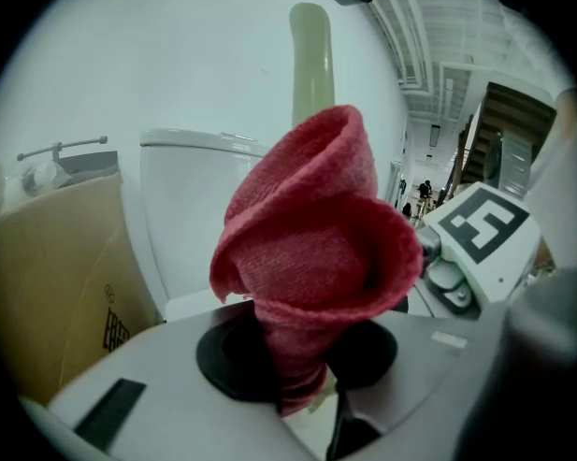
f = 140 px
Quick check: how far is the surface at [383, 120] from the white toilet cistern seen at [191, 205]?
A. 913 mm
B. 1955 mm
B
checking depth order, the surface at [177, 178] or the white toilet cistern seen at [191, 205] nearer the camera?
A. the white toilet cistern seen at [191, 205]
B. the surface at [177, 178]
B
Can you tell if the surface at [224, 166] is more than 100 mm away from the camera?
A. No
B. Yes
B
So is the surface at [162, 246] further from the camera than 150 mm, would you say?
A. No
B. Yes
B
